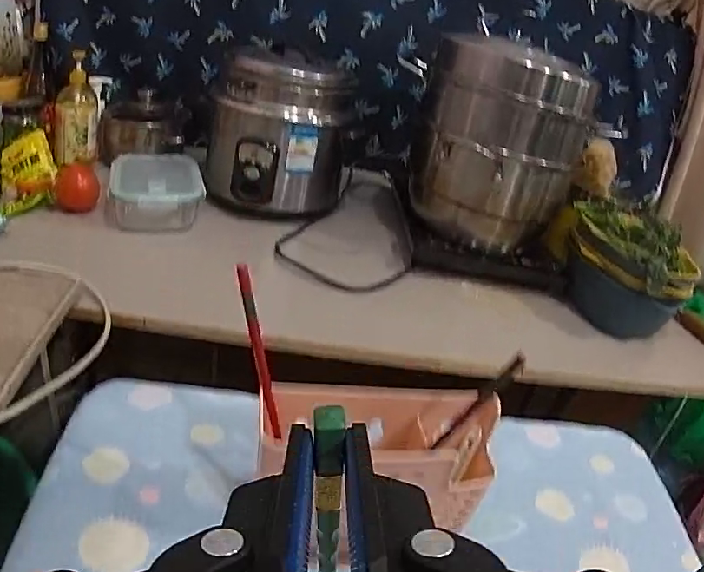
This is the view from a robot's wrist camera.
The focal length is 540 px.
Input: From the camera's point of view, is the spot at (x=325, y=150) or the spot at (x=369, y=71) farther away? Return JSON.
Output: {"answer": "spot at (x=369, y=71)"}
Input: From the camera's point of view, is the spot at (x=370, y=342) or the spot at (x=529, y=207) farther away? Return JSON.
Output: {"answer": "spot at (x=529, y=207)"}
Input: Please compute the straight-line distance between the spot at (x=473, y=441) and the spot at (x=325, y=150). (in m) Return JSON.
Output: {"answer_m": 0.569}
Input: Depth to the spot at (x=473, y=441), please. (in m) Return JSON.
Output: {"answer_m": 0.431}
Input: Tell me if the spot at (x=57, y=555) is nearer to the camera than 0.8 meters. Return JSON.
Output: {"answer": true}
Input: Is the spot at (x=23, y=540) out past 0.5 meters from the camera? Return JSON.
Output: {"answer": false}
